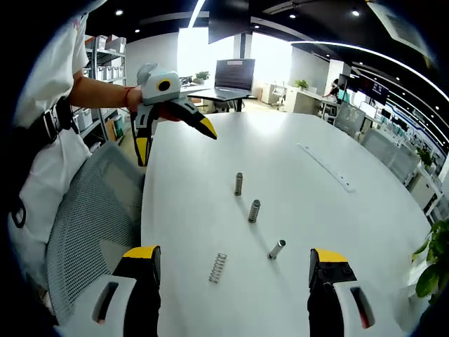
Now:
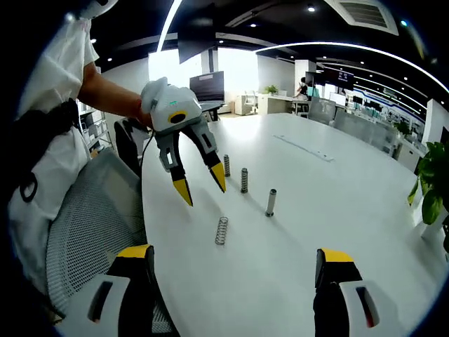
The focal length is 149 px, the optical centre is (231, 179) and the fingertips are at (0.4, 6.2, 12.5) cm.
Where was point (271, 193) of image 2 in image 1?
[279, 245]
